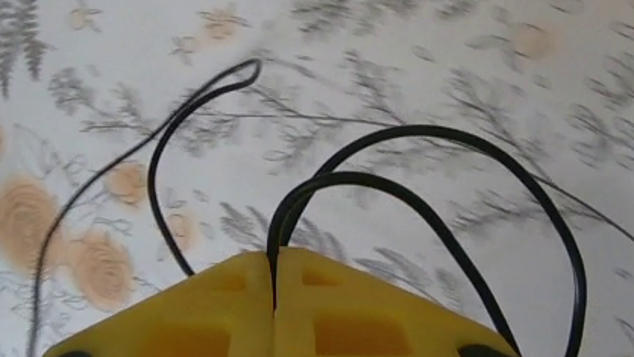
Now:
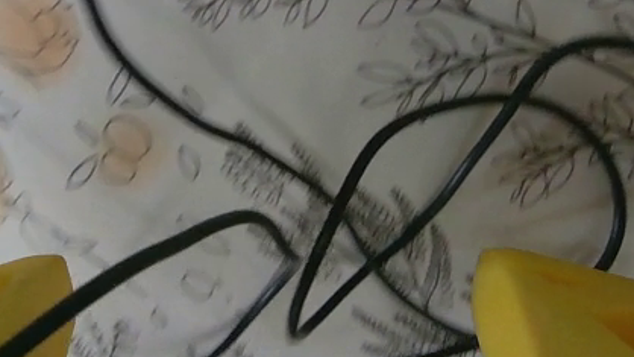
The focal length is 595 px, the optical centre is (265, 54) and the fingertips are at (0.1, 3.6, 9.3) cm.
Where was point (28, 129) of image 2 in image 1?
[136, 234]
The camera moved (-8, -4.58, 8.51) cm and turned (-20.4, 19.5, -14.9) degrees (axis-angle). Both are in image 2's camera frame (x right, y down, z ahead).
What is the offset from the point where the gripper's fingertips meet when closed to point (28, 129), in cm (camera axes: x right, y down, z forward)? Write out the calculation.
In image 1: (136, 234)
Lens distortion: small
With the camera's turn undone = (136, 234) rotated by (20.4, -19.5, 14.9) degrees = (-114, -45)
Disparity in y = -45 - 129 = -174 px
Pixels from centre = -45 - 54 = -99 px
Depth = (focal length * move down - pixels from centre * move ahead) / disparity = (595 * (-4.58) - (-99) * 8.51) / (-174) = (-2725.1 - (-842.49)) / (-174) = -1882.61 / (-174) = 10.8 cm
Right of the camera = (x - centre x) * depth / focal length = (28 - 265) * 10.8 / 595 = -4.3 cm
Down from the camera = (y - centre y) * depth / focal length = (129 - 54) * 10.8 / 595 = 1.4 cm
From the fingertips = (right, down, depth) - fingertips = (-4.3, 1.4, 10.8) - (0.1, 3.6, 9.3) = (-4.4, -2.2, 1.5) cm
Between the fingers? no
